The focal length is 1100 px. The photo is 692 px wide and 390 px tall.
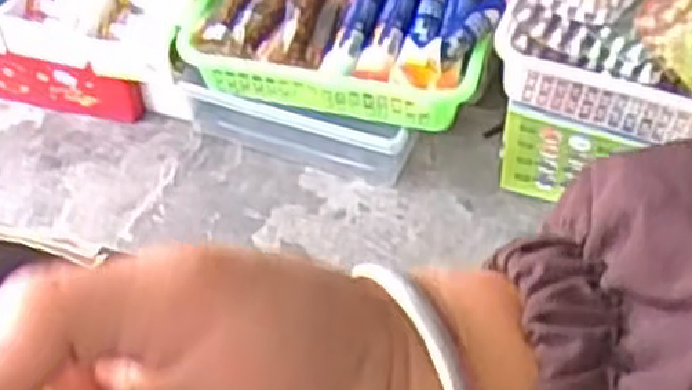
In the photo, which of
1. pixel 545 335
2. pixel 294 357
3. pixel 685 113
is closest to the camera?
pixel 294 357

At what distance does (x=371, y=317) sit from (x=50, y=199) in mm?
828

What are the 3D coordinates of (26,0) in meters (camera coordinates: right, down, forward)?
(-0.300, -0.183, 1.041)

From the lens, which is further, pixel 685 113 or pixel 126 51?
pixel 126 51

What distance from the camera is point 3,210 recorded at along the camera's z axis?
1030 mm

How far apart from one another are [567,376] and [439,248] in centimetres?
73.7

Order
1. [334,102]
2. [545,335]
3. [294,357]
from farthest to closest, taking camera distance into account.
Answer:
1. [334,102]
2. [545,335]
3. [294,357]

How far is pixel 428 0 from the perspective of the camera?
3.285ft

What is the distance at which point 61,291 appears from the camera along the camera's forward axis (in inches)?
8.55

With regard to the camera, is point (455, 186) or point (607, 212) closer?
point (607, 212)

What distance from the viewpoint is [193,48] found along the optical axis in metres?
0.989

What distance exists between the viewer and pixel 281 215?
40.26 inches

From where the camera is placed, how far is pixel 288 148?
1.071 m

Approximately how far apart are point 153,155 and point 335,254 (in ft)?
0.732

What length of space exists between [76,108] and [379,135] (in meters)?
0.321

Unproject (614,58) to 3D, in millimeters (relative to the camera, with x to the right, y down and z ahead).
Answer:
(229, -116, 931)

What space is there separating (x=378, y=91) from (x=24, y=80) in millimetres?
366

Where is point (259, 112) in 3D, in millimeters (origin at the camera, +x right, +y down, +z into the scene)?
(-80, -77, 1024)

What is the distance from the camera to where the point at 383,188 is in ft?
3.414

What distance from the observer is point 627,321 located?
0.877 feet

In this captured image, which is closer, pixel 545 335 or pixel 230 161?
pixel 545 335

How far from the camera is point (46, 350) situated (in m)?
0.215

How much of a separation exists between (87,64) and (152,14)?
76 mm
